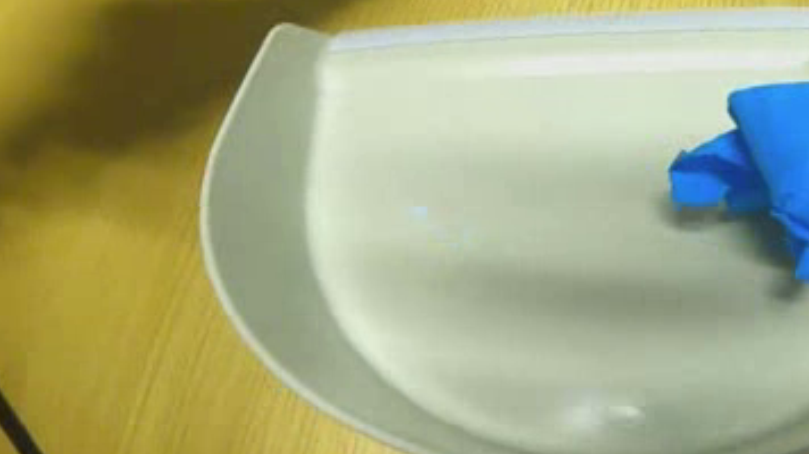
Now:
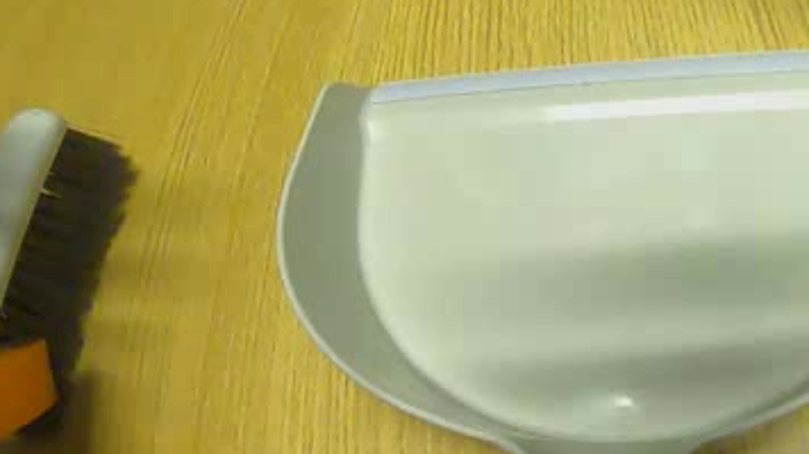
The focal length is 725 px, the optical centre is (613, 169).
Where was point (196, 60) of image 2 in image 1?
out of view
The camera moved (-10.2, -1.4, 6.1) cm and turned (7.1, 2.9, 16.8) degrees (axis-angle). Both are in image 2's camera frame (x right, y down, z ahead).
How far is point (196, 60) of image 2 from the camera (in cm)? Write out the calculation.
In image 1: out of view, so can't triangulate
Depth ~ 27.0 cm
